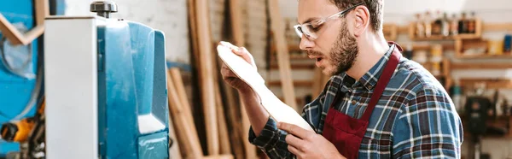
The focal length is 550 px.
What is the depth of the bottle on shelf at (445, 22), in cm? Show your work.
Edges: (445, 11), (445, 36)
True span ~ 27.1 cm
Span in the image = 36 - 11 = 25 px
Distance = focal length * true span / span in the image = 550 * 27.1 / 25 = 596.2 cm
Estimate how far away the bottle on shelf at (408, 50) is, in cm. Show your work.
Edges: (407, 42), (409, 59)
True span ~ 18.1 cm
Span in the image = sqrt((409 - 407)**2 + (59 - 42)**2) = 17 px
Distance = focal length * true span / span in the image = 550 * 18.1 / 17 = 585.6 cm
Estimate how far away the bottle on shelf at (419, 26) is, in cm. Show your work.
Edges: (419, 13), (420, 37)
True span ~ 27.1 cm
Span in the image = sqrt((420 - 419)**2 + (37 - 13)**2) = 24 px
Distance = focal length * true span / span in the image = 550 * 27.1 / 24 = 621.0 cm
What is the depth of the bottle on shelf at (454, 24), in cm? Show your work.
Edges: (454, 13), (454, 35)
True span ~ 24.1 cm
Span in the image = 35 - 13 = 22 px
Distance = focal length * true span / span in the image = 550 * 24.1 / 22 = 602.5 cm
